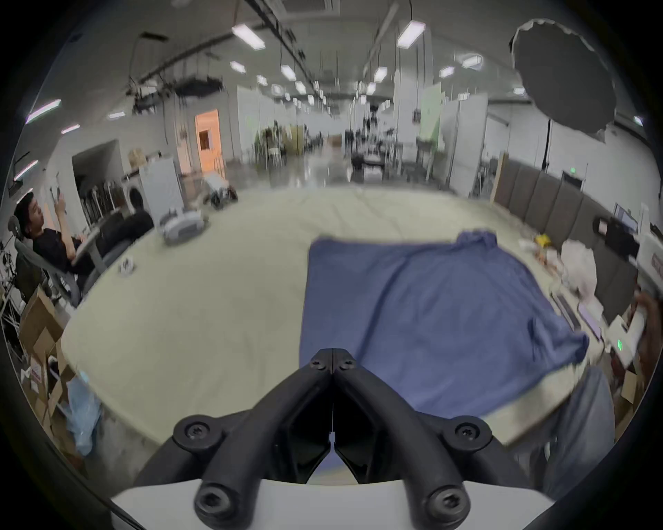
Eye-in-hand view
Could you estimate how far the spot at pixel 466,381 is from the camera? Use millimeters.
215 millimeters

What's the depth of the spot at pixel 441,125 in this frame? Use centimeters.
286 centimeters

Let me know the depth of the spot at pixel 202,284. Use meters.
0.38 meters

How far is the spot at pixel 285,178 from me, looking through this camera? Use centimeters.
362 centimeters

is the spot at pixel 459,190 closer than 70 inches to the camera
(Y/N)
N

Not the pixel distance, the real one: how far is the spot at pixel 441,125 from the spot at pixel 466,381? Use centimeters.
448 centimeters

